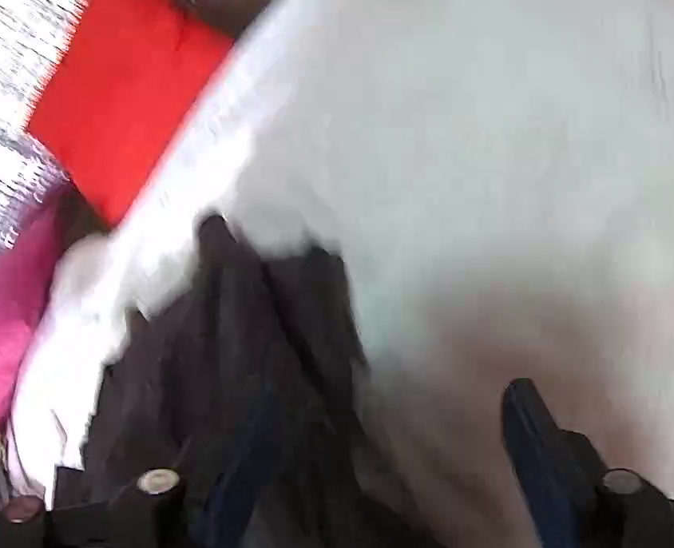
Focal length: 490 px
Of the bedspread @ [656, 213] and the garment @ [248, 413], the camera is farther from the bedspread.
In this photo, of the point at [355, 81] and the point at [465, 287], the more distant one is the point at [355, 81].
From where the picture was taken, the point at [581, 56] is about 8.9in away.
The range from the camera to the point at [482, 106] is 10.5in.
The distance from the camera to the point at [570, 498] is 2.8in.
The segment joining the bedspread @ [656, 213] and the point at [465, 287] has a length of 3.9in.
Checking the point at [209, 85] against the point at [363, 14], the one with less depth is the point at [363, 14].
